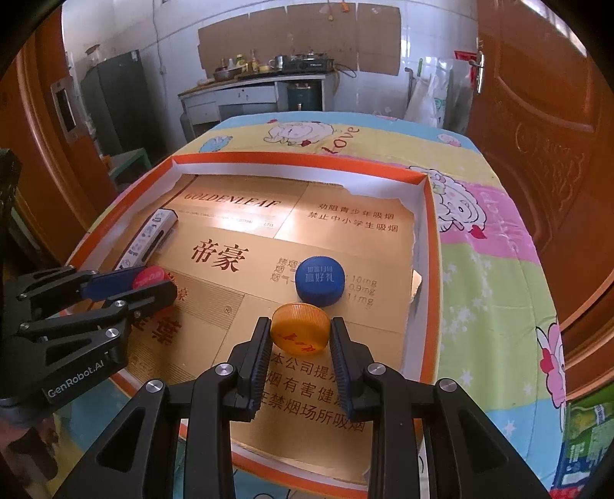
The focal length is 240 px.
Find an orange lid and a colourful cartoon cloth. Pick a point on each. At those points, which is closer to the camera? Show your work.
Orange lid: pixel (299, 326), depth ≈ 10.5 cm
Colourful cartoon cloth: pixel (480, 219), depth ≈ 19.0 cm
Compare the depths: 10.5 < 19.0
Answer: orange lid
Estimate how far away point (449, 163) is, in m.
0.264
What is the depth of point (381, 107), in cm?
156.2
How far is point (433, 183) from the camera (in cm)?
23.0
